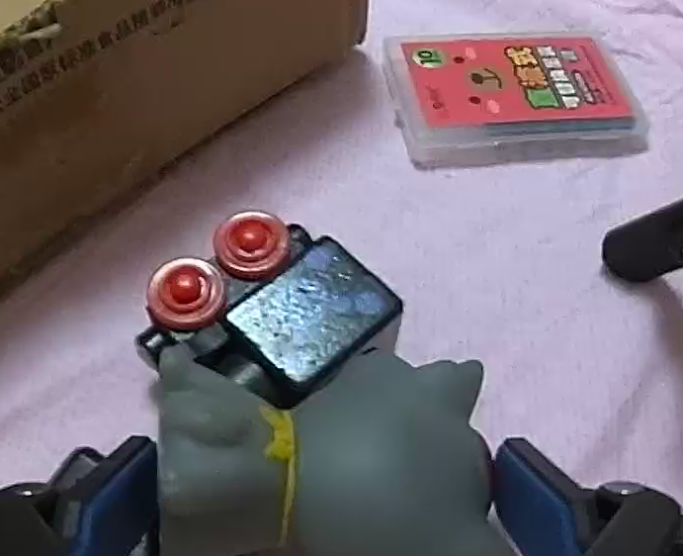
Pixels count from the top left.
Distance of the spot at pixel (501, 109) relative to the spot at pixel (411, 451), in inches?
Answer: 5.7
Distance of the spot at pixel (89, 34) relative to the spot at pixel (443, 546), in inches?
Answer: 5.6
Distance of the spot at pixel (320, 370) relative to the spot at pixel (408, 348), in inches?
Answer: 1.6
